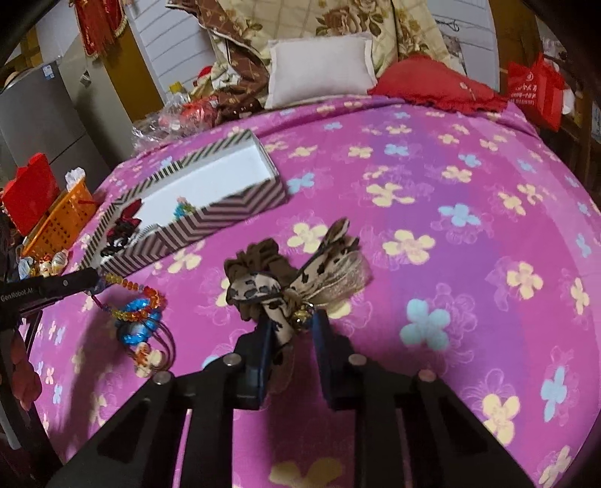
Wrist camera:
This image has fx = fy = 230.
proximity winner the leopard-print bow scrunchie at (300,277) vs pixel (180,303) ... The leopard-print bow scrunchie at (300,277).
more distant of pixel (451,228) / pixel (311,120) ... Pixel (311,120).
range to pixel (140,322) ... 0.17 m.
